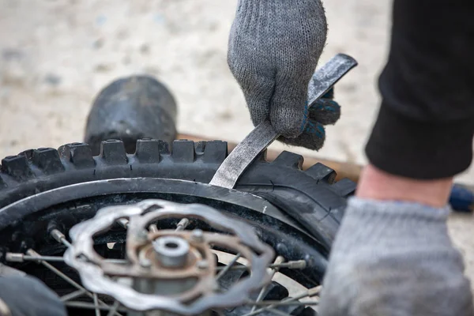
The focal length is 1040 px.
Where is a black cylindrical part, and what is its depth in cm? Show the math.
Location: (132, 113)
Opposite edges: (86, 126), (174, 102)
Span in pixels = √((174 - 86)² + (126 - 102)²) = 91 px
True span ≈ 13.8 cm
Depth = focal length · true span / span in pixels = 1040 · 13.8 / 91 = 157.7 cm
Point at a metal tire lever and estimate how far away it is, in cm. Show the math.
Location: (266, 128)
Opposite edges: (214, 185), (350, 57)
Span in pixels = √((350 - 214)² + (185 - 57)²) = 187 px
True span ≈ 23.3 cm
Depth = focal length · true span / span in pixels = 1040 · 23.3 / 187 = 129.6 cm
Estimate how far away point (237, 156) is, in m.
1.268
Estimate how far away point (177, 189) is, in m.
1.216
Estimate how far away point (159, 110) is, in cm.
160.1
